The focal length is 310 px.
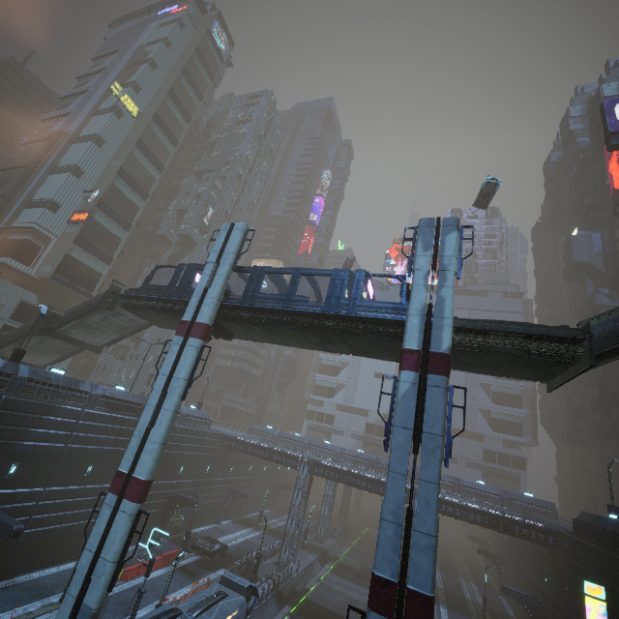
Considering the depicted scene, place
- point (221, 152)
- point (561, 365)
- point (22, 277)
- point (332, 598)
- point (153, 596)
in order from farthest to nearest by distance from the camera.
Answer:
point (221, 152) → point (22, 277) → point (332, 598) → point (153, 596) → point (561, 365)

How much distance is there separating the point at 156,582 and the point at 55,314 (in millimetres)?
24580

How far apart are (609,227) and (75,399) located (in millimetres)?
81938

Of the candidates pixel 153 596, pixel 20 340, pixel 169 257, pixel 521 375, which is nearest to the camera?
pixel 521 375

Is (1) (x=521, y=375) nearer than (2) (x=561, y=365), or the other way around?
(2) (x=561, y=365)

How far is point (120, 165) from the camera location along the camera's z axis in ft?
145

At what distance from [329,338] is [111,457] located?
24961 millimetres

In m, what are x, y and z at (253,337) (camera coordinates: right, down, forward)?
(-4.27, 2.12, 23.75)

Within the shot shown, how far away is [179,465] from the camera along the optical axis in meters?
37.2

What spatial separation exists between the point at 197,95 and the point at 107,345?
49.8m

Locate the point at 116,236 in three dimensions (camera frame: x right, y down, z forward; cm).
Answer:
(-2800, -1060, 4491)

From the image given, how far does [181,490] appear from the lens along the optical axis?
123ft

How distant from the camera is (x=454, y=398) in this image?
7325 centimetres

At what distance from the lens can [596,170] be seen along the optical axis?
198ft

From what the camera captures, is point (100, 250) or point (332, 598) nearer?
point (332, 598)

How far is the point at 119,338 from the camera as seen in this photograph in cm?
2981

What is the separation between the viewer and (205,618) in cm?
1822

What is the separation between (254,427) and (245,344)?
2467 cm

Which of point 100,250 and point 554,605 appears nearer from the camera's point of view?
point 554,605

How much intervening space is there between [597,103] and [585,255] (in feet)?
90.1

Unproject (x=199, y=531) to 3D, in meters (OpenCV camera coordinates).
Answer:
(-14.24, 28.80, 40.16)

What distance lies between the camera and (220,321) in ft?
72.2

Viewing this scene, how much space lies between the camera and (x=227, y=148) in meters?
68.1
